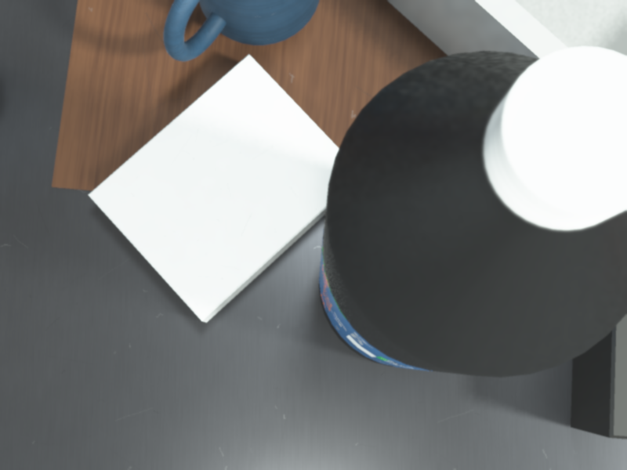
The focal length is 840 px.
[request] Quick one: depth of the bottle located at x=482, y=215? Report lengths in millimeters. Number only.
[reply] 170
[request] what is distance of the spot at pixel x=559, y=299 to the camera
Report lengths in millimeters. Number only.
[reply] 187
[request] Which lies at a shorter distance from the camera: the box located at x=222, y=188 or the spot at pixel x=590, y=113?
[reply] spot at pixel x=590, y=113
